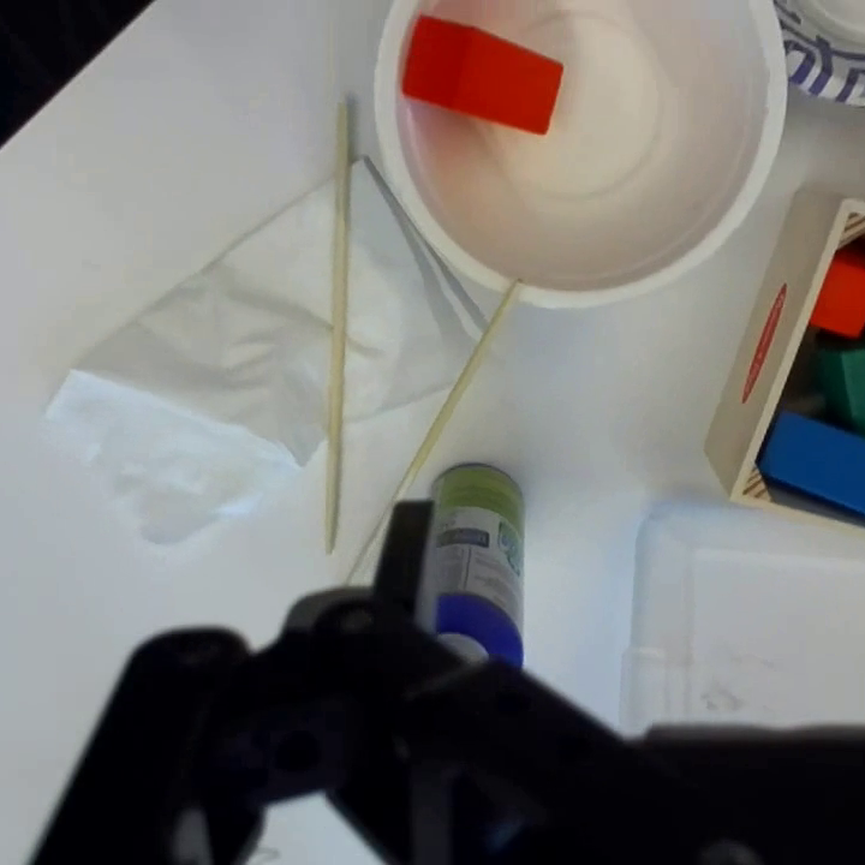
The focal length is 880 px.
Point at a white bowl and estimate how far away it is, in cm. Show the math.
Pixel: (726, 224)
Endpoints: (380, 154), (776, 154)
Size in the image = 776 - 380 = 396 px
Real size ≈ 14.8 cm
Distance from the camera = focal length · real size / size in the image = 880 · 14.8 / 396 = 32.9 cm
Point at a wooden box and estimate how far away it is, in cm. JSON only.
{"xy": [735, 421], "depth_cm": 39.2}
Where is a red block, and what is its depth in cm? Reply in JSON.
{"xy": [487, 78], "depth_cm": 32.7}
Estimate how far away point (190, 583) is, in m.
0.462
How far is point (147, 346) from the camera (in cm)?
40.9
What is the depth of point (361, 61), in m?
0.375
